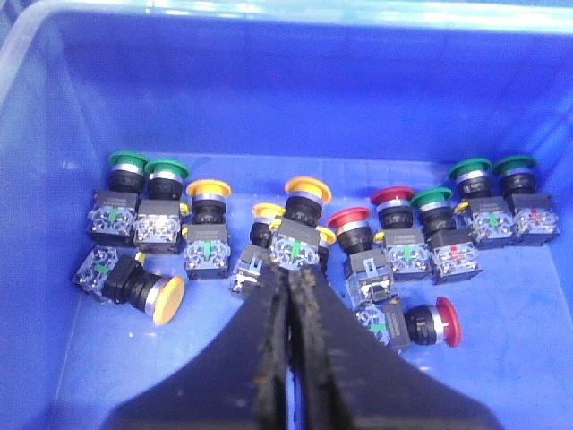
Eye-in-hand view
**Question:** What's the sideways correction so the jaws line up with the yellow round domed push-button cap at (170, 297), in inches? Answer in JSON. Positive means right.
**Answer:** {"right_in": -3}

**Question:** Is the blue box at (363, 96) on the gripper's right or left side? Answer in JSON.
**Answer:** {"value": "right"}

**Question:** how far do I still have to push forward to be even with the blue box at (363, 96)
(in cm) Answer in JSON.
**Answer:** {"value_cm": 26}

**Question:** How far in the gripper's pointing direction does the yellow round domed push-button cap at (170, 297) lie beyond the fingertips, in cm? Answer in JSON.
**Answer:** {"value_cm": 19}

